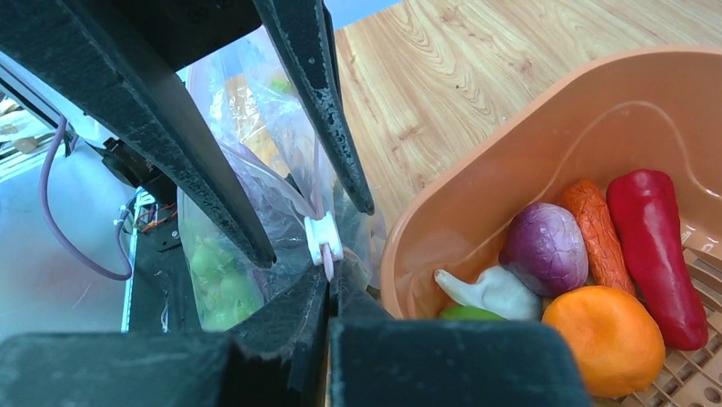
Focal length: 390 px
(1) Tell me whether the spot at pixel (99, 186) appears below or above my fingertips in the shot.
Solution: Above.
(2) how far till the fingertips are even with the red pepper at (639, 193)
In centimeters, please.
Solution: 13.0 cm.
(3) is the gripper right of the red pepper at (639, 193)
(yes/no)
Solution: No.
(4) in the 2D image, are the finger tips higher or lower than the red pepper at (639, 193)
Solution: Lower.
